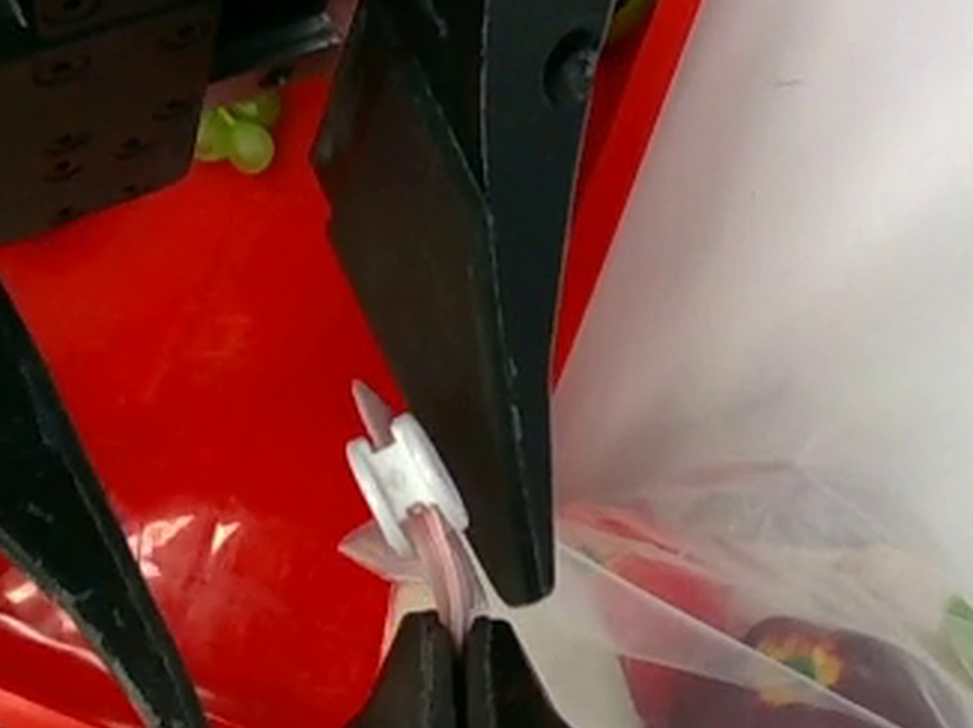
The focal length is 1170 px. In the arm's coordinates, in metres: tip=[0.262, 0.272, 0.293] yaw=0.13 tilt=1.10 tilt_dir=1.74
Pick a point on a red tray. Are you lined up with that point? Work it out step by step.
Red tray: pixel (195, 320)
Where the gripper would land if lowered vertically: (519, 722)
Offset right in the image ~ -0.122 m
Offset up in the image ~ 0.151 m
Image right, in the arm's axes = (cos(yaw), sin(yaw)) = (cos(0.13), sin(0.13)) = (0.992, 0.130)
Image up, in the arm's axes = (-sin(yaw), cos(yaw)) = (-0.130, 0.992)
Move = offset right * image right + offset up * image up = -0.122 * (0.992, 0.130) + 0.151 * (-0.130, 0.992) = (-0.141, 0.134) m
New position = tip + move = (0.262, 0.272) + (-0.141, 0.134) = (0.121, 0.406) m
Length of the move = sqrt((-0.141)**2 + 0.134**2) = 0.195 m
Lined up (within 0.02 m)? 0.195 >= 0.02, so no
